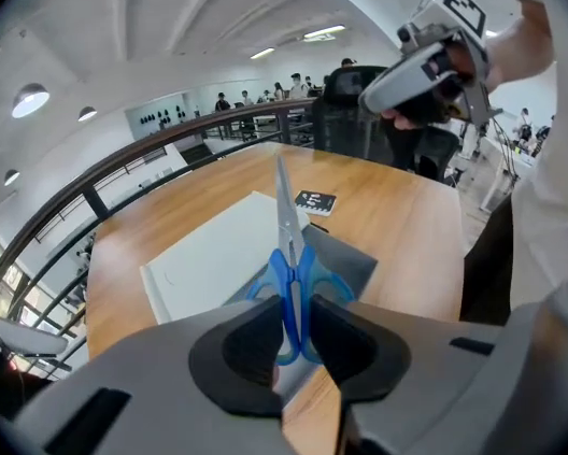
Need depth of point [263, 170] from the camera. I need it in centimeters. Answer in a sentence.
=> Seen from the camera, point [263, 170] lies at a depth of 60.4 cm.
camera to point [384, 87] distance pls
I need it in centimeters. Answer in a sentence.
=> In camera coordinates, point [384, 87] has a depth of 10.1 cm.
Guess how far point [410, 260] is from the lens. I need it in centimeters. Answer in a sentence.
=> Seen from the camera, point [410, 260] lies at a depth of 24.9 cm.
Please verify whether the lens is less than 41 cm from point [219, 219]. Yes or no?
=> Yes
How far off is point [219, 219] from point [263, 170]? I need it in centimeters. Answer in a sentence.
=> The 3D distance between point [263, 170] and point [219, 219] comes to 38.4 cm.
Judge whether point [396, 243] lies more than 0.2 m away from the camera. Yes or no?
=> Yes
